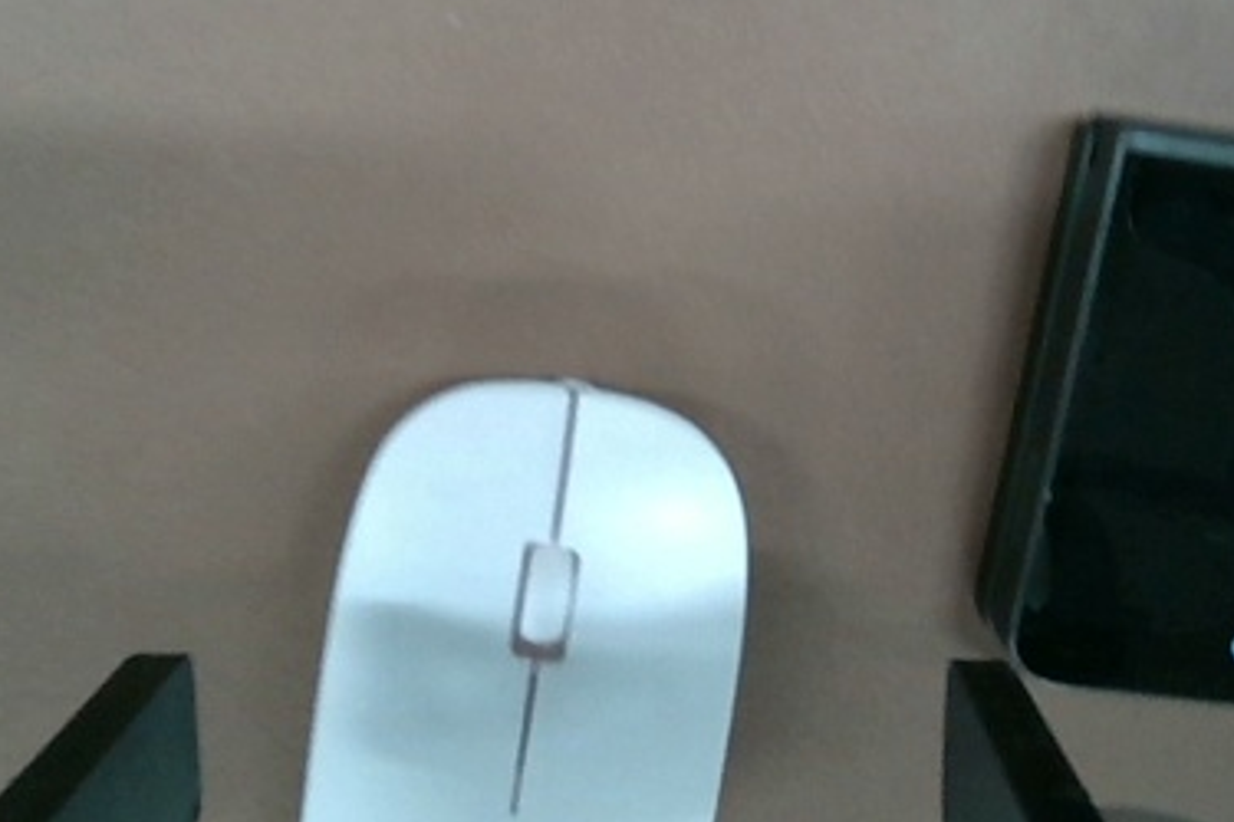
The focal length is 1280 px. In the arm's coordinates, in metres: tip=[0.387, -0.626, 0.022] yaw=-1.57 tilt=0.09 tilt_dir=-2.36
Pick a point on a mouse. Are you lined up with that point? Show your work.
Mouse: at (534, 613)
Going straight down, the gripper lands at: (572, 721)
Offset right in the image ≈ -0.005 m
Offset up in the image ≈ 0.015 m
Image right, in the arm's axes = (cos(yaw), sin(yaw)) = (cos(-1.57), sin(-1.57)) = (0.001, -1.000)
Image up, in the arm's axes = (-sin(yaw), cos(yaw)) = (1.000, 0.001)
Move = offset right · image right + offset up · image up = -0.005 · (0.001, -1.000) + 0.015 · (1.000, 0.001) = (0.015, 0.005) m
Target = tip + move = (0.387, -0.626) + (0.015, 0.005) = (0.402, -0.621) m
Distance to move = √(0.015² + 0.005²) = 0.016 m
Lined up (within 0.02 m)? 0.016 < 0.02, so yes
